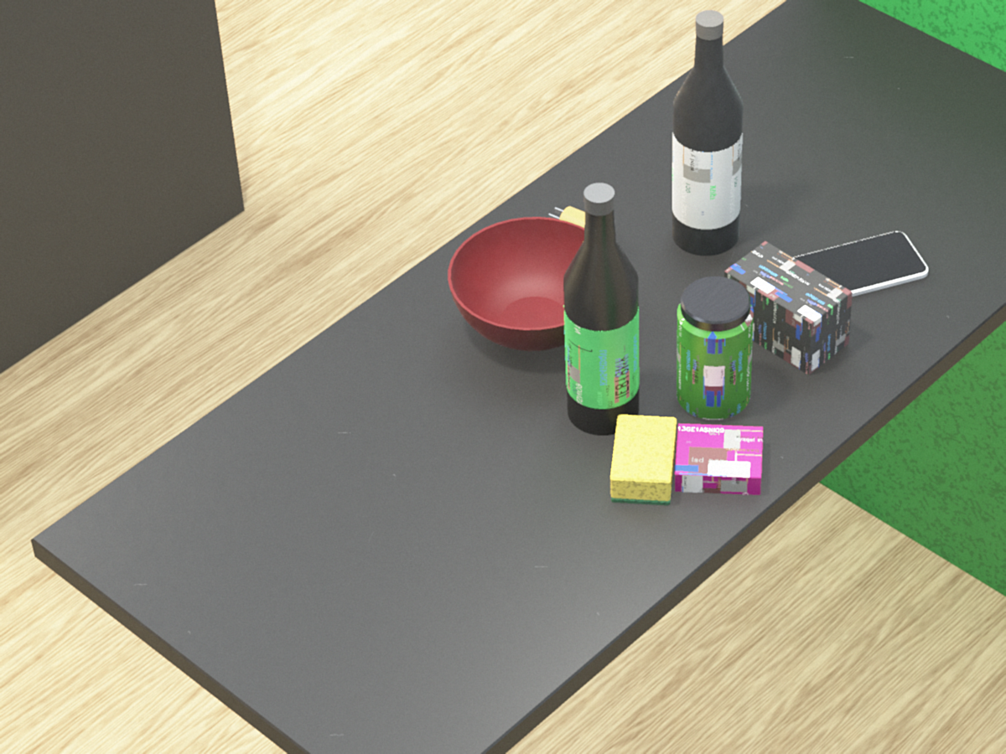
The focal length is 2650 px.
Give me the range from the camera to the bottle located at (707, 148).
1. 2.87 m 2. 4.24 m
1.

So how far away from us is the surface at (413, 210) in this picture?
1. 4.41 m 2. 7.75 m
1.

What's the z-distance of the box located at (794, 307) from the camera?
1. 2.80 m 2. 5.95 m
1.

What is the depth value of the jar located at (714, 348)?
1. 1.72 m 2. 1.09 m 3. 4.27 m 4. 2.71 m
4.

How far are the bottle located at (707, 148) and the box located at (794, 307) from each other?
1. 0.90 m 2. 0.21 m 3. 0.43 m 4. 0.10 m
2.

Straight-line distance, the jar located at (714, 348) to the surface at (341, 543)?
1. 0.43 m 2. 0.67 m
1.

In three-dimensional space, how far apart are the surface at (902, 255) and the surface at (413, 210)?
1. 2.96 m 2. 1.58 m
2.

